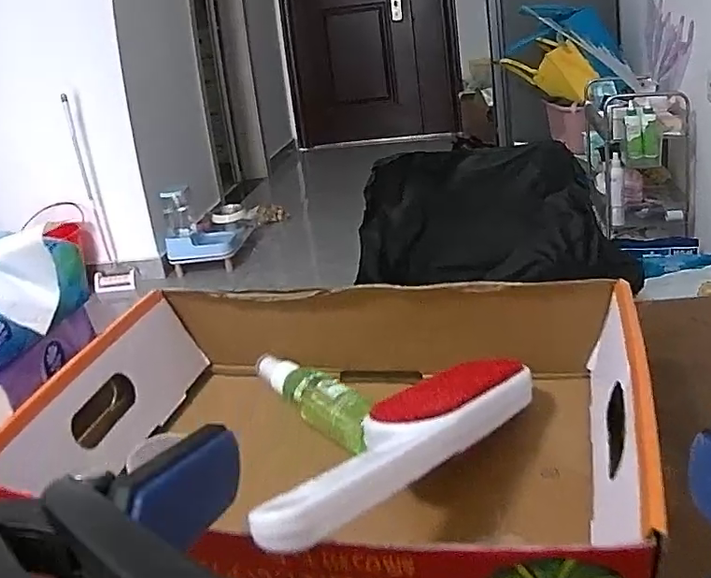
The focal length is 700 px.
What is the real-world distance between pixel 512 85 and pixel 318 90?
6.995 feet

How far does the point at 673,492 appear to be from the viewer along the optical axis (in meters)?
0.325

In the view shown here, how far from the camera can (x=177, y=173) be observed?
3125 millimetres

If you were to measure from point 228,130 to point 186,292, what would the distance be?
3.449 meters

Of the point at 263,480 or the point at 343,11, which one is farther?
the point at 343,11

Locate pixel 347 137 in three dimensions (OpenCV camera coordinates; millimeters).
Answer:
(-72, -1048, 4762)

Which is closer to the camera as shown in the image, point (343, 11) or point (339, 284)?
point (339, 284)

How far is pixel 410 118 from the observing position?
182.78 inches

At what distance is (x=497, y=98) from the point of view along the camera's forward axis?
2.902m

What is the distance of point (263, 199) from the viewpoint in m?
3.740

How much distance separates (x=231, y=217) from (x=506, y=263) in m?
1.950

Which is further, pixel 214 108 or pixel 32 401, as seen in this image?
pixel 214 108

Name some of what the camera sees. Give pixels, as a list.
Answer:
- open cardboard box (618, 407)

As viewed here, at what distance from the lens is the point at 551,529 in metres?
0.319

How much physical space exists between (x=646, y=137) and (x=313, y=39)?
3304mm

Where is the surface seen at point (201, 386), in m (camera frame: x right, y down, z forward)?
(-0.115, 0.072, 0.504)

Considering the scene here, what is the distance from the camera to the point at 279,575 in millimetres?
262

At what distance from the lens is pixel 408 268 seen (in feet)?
4.811
